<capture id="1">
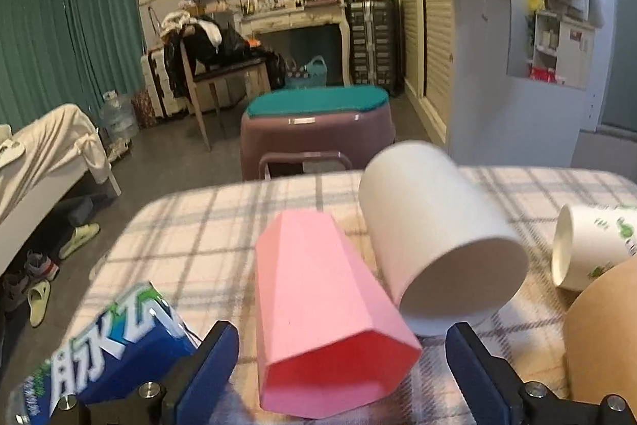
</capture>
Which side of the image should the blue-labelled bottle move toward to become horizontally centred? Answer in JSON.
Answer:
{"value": "right"}
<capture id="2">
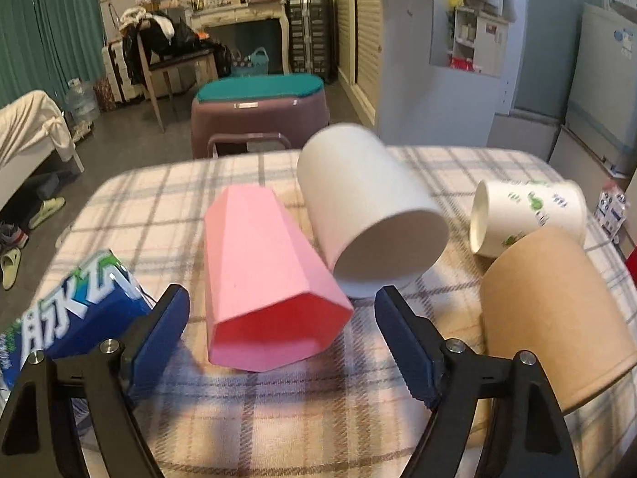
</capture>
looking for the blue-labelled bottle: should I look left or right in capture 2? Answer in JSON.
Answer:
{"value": "left"}
